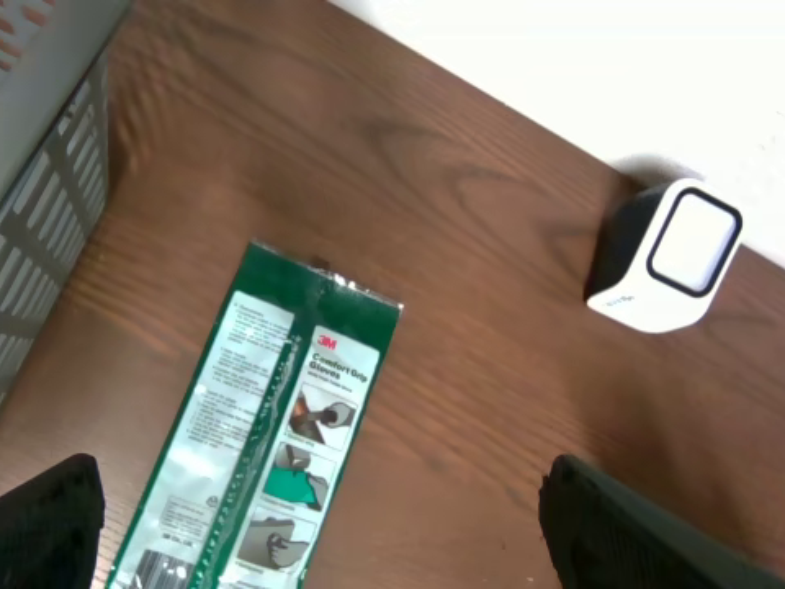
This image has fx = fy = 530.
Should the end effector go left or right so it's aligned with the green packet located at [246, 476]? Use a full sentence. With the gripper as reference, the green packet located at [246, 476] sits to the left.
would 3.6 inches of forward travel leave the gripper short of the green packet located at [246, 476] yep
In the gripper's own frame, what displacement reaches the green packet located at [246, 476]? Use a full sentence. In the end effector's frame, the offset from the fingertips to the green packet located at [246, 476] is 2.2 inches left, 8.8 inches down and 8.9 inches forward.
